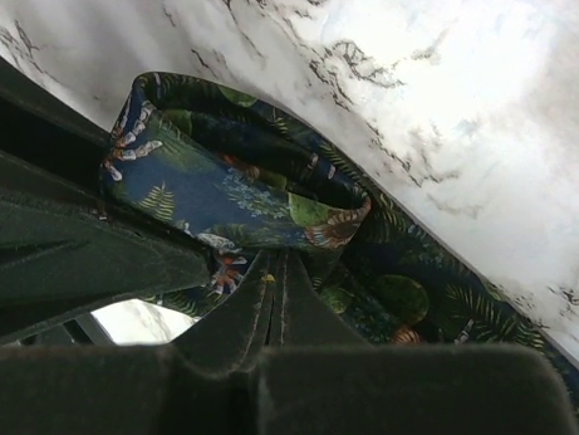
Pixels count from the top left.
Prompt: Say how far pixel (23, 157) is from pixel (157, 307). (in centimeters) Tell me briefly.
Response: The straight-line distance between pixel (23, 157) and pixel (157, 307) is 11.8 centimeters.

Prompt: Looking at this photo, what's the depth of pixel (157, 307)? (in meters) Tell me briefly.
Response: Seen from the camera, pixel (157, 307) lies at a depth of 0.230 meters.

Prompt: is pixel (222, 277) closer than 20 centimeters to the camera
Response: Yes

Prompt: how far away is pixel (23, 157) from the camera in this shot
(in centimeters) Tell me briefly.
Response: The distance between the lens and pixel (23, 157) is 12.6 centimeters.

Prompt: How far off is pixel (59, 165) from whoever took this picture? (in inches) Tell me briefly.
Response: The z-distance from the camera to pixel (59, 165) is 5.2 inches.

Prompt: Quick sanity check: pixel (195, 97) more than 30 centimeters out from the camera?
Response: No

